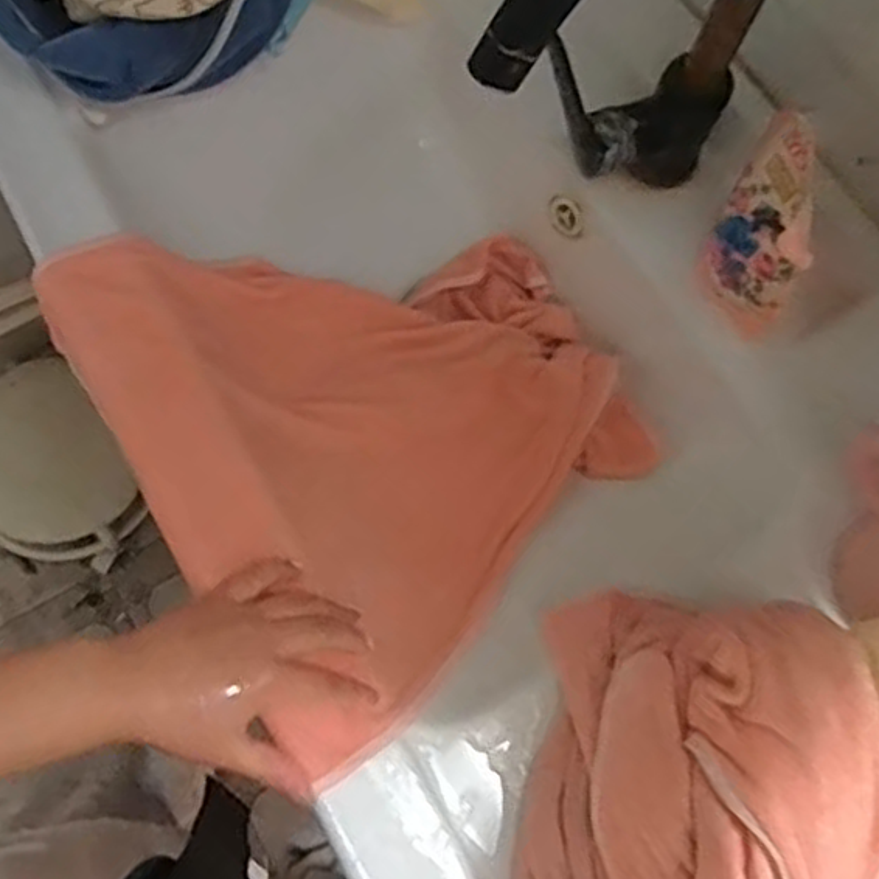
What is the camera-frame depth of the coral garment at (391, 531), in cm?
60.6
